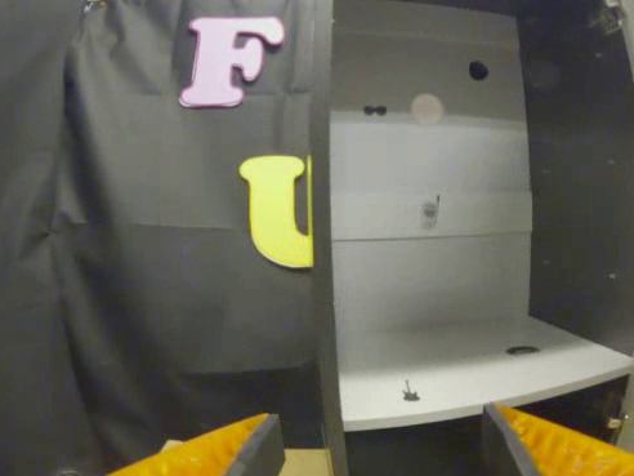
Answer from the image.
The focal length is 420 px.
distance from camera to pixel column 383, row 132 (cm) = 62
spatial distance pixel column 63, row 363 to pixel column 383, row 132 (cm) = 94
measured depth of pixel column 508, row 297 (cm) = 65
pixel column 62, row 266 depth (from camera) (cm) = 89
